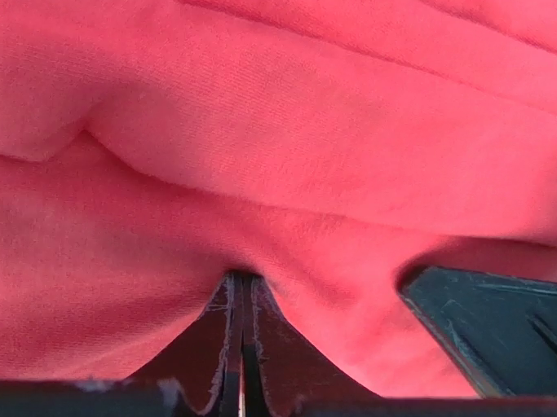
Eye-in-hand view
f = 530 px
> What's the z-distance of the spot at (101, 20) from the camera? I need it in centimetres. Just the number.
10.7
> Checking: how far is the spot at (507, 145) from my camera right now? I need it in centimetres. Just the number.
17.1
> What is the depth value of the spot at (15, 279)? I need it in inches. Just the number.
4.9
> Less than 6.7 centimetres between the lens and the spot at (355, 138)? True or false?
False.
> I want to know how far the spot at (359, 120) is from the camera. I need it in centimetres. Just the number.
14.4
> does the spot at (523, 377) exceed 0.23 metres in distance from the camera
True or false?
False.
